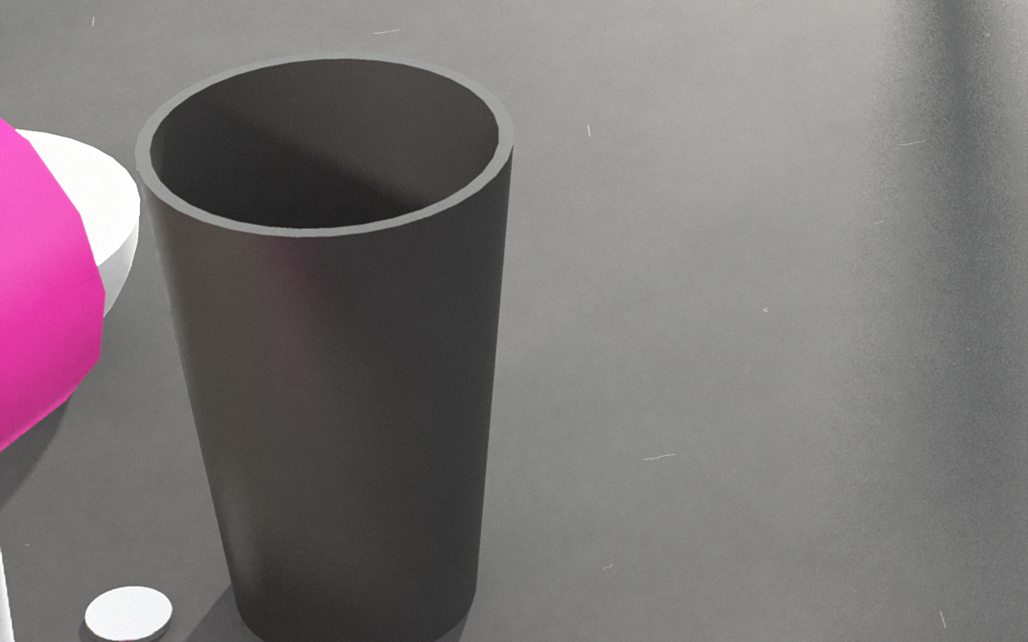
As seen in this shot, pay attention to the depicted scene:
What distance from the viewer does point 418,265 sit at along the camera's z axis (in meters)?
0.593

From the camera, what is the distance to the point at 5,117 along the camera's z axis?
86.4cm

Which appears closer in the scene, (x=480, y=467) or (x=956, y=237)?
(x=480, y=467)

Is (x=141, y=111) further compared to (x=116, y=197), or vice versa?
(x=141, y=111)

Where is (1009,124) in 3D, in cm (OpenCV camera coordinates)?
(13.7, -5.4, 84.4)

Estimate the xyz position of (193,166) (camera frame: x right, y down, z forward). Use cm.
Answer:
(-6.7, -3.2, 63.6)

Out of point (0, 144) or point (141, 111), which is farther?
point (141, 111)

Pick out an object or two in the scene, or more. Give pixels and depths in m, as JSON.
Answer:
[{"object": "coin", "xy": [128, 615], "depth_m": 0.665}]

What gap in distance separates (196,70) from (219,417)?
28.0cm

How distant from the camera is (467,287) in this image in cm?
60.7

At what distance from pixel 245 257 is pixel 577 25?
1.085 ft

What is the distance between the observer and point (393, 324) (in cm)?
59.9

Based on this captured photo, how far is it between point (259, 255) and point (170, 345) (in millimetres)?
179

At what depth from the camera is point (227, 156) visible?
0.644 m

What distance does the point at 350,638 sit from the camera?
648mm

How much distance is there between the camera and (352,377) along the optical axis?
604 millimetres

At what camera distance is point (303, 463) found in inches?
24.33

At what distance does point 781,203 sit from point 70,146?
0.188 metres
